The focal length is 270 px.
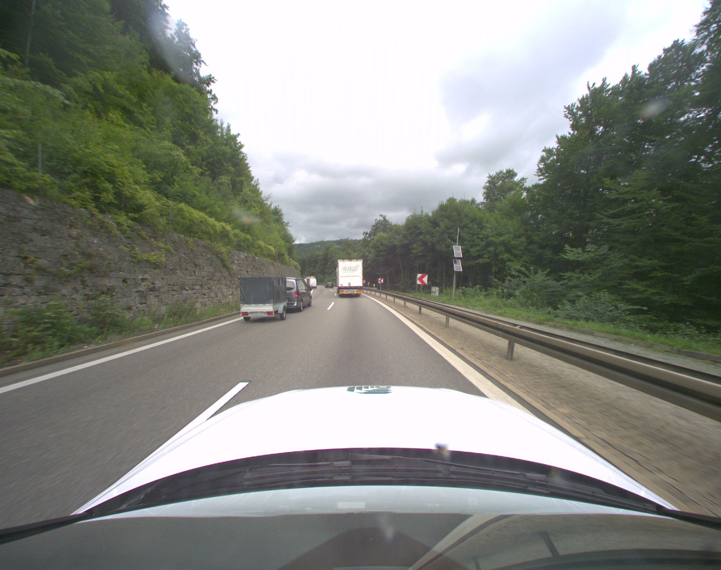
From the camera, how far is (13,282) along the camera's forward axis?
6021 millimetres

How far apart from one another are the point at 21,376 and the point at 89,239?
4.91 meters

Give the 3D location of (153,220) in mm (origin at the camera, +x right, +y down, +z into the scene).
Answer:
(-8566, -2514, 10873)

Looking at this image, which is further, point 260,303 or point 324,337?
point 260,303

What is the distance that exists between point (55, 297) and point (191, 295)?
5.75m

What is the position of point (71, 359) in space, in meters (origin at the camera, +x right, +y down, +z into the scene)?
(-6.37, 1.63, 5.85)

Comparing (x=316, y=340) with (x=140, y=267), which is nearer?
(x=316, y=340)

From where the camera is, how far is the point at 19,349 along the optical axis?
571cm

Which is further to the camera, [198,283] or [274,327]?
[198,283]

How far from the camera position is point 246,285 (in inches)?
375

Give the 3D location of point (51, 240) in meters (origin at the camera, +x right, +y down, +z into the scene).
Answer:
(-8.15, -1.09, 6.99)

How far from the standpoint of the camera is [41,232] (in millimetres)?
6814

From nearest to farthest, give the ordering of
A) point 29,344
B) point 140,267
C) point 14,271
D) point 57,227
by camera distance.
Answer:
point 29,344 → point 14,271 → point 57,227 → point 140,267

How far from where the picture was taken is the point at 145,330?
27.7 feet

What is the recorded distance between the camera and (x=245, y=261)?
19.7 metres

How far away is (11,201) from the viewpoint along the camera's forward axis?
6.38m

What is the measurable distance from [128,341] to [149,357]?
224cm

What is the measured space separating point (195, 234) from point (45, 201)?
7365 millimetres

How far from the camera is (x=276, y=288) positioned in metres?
11.1

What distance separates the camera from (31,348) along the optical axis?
223 inches

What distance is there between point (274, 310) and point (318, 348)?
4.47 m

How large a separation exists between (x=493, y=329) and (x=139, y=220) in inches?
527

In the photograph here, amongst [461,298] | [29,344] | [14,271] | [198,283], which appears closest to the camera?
[29,344]
